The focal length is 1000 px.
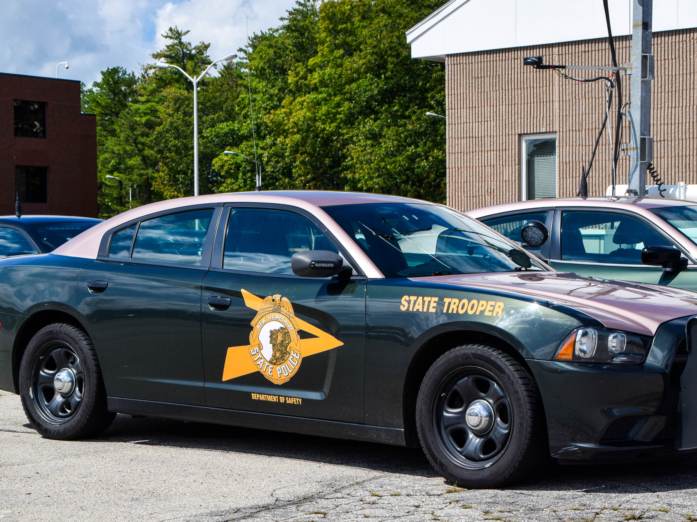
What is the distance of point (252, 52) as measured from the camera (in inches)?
2945

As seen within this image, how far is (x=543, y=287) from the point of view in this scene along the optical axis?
502 cm

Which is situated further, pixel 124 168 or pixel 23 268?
pixel 124 168

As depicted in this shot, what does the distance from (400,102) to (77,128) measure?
17529 mm

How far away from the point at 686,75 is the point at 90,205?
3875 cm

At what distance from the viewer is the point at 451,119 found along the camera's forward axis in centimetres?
2213

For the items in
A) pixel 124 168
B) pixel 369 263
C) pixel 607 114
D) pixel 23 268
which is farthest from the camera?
pixel 124 168

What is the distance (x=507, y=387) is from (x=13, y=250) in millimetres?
6659

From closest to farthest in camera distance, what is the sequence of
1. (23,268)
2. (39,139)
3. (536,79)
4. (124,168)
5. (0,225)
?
(23,268), (0,225), (536,79), (39,139), (124,168)

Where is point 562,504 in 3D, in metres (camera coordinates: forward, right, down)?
(4.46, 0.96, 1.09)

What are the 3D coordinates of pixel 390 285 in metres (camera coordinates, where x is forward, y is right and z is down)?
(5.20, 0.22, 0.13)

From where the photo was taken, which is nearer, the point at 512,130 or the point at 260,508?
the point at 260,508

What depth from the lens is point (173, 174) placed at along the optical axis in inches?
2548

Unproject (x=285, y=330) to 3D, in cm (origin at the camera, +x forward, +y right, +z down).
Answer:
(552, -34, 38)

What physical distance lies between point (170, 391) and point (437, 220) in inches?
74.3

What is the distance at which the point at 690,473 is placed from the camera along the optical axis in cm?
512

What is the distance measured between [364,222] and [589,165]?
15.2 meters

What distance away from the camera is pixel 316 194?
6.08 meters

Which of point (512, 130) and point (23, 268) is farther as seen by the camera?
point (512, 130)

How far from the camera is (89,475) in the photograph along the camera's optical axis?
213 inches

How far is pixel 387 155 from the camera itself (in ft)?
141

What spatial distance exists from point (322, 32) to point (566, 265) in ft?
156

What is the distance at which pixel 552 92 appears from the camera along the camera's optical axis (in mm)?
20327
